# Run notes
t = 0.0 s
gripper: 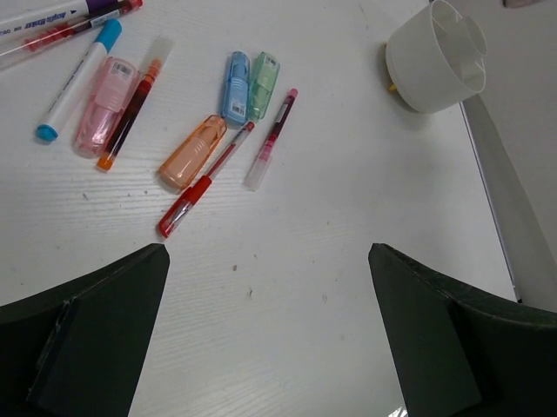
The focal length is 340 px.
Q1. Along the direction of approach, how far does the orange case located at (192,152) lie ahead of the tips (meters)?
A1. ~0.142 metres

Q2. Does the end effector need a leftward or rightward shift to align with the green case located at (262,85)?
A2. Left

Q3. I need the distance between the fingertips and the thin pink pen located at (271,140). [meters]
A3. ~0.224 metres

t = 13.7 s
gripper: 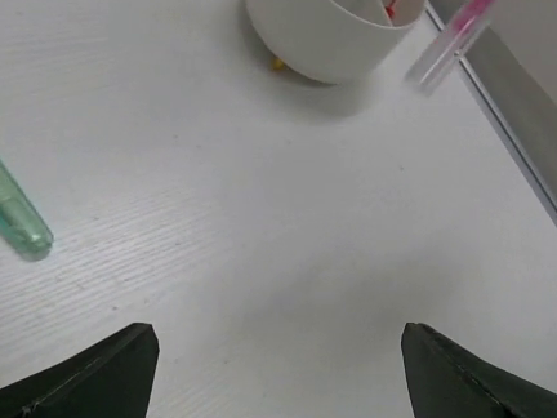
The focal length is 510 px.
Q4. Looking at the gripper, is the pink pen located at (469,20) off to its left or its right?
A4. Right

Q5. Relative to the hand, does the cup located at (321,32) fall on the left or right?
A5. Right

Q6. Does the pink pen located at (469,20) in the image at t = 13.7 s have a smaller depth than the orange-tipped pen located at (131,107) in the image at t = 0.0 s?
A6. Yes

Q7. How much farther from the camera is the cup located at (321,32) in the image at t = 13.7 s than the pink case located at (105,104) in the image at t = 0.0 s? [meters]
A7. 0.150 metres

